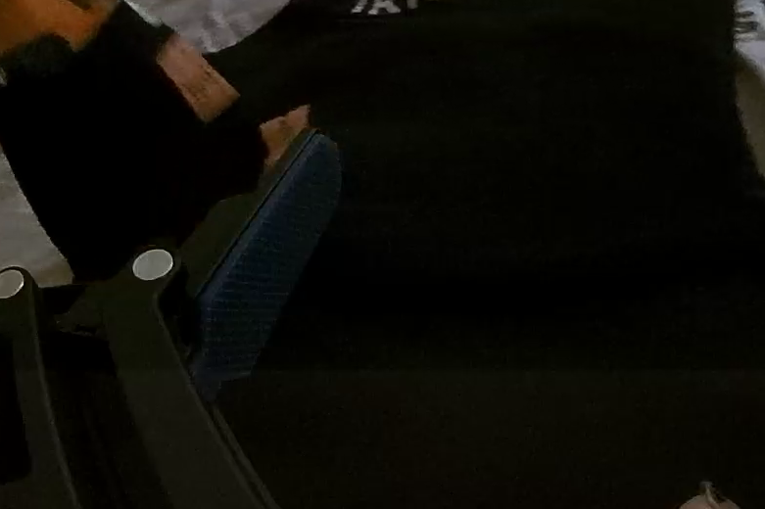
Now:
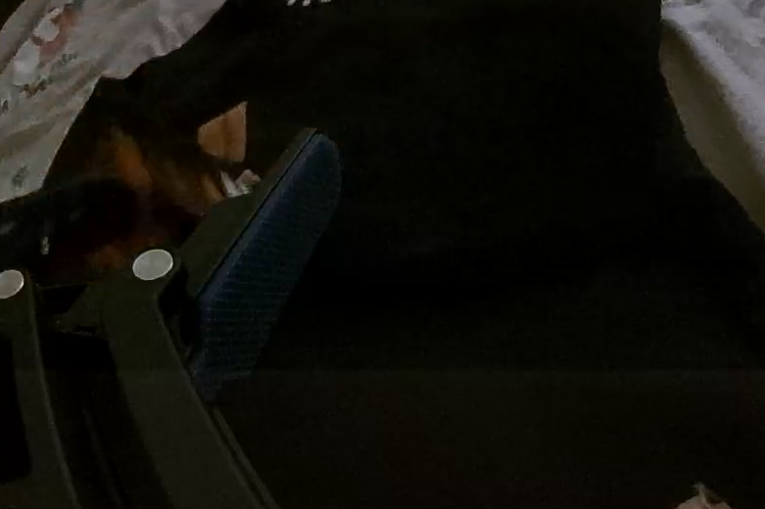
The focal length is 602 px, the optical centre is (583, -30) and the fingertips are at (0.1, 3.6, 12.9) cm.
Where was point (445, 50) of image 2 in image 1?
[519, 68]
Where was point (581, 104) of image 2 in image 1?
[658, 128]
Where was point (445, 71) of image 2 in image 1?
[519, 89]
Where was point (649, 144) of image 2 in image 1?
[724, 170]
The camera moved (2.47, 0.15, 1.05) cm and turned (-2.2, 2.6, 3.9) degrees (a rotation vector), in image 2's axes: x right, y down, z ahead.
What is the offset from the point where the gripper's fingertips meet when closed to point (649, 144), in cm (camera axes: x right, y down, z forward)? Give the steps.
Same point in image 1: (724, 170)
Lens distortion: too large to triangulate
Depth by eye ≈ 20.7 cm
Right of the camera ≈ 2.4 cm
Down from the camera ≈ 6.2 cm
Offset = (right, down, depth) - fingertips = (2.4, 6.2, 20.7) - (0.1, 3.6, 12.9) = (2.3, 2.6, 7.8) cm
Is that point where the fingertips would close? no
